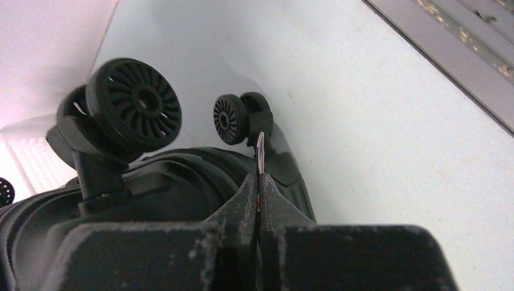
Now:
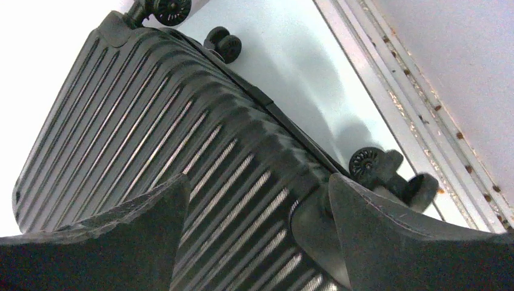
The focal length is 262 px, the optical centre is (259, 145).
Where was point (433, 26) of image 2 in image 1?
out of view
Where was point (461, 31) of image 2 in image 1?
out of view
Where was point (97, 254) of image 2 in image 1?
on the gripper
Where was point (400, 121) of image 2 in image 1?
[438, 33]
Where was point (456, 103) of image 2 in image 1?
out of view
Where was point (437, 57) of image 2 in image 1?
out of view
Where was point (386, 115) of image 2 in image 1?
[410, 31]
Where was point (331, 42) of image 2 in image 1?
out of view
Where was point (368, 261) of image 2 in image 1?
on the gripper
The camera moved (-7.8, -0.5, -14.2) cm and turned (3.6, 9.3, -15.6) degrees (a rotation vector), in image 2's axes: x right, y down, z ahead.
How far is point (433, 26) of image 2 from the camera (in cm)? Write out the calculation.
Match in image 1: out of view, so can't triangulate
Estimated depth: about 37.0 cm
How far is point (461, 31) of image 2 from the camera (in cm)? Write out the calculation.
Match in image 1: out of view, so can't triangulate
Estimated depth: about 34.2 cm
